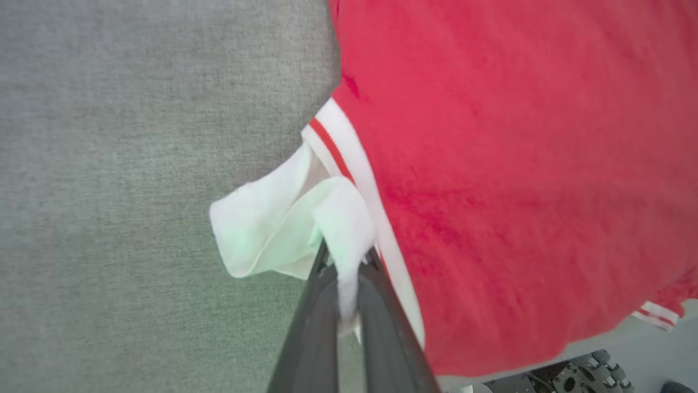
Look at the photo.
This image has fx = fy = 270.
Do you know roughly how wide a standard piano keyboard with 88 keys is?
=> A standard 88-key piano keyboard is roughly 1.2 metres wide.
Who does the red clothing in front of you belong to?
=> I can't tell who owns it from a photo.
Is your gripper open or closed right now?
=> My gripper looks closed, with its jaws pinching some fabric.
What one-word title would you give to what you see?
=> Laundry
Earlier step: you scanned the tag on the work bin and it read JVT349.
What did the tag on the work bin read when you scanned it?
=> The tag read JVT349.
Give me the range from the camera to the crumpled white sleeve at (283, 223). Give it in centimetres. Just the number.
=> 10.6
